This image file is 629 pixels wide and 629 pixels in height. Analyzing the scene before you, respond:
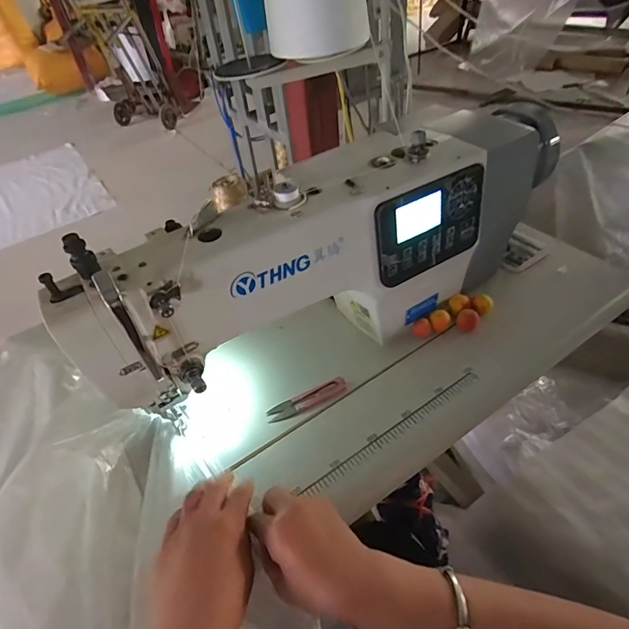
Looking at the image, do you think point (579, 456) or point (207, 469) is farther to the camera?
point (579, 456)

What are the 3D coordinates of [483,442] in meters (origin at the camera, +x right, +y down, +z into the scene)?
(0.423, 0.321, 1.049)

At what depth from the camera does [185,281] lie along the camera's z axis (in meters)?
0.353

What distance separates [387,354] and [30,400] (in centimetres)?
45.2

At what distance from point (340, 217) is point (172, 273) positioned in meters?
0.166

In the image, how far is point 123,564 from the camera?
0.385 m

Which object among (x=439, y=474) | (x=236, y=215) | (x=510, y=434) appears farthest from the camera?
(x=439, y=474)

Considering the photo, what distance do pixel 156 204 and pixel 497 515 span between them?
2.142 metres

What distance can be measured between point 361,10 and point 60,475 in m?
0.730

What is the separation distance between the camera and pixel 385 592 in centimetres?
31.6

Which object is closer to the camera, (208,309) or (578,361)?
(208,309)

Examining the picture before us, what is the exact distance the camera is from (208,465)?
46.2 centimetres

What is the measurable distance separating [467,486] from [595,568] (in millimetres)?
458

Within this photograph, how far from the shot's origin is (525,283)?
2.014 feet

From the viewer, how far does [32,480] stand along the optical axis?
1.359ft

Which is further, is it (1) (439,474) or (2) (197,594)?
(1) (439,474)

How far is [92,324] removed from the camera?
13.14 inches

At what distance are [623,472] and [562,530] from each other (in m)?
0.161

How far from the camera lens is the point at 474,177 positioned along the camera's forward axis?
45.2 centimetres

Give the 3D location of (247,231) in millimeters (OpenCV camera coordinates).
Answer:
(-62, -77, 389)

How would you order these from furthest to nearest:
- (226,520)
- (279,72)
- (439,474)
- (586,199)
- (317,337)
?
(586,199) > (439,474) > (279,72) > (317,337) > (226,520)

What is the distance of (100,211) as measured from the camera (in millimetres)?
2261

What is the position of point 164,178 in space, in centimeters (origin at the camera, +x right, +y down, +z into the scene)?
(-88.6, -80.5, 248.1)
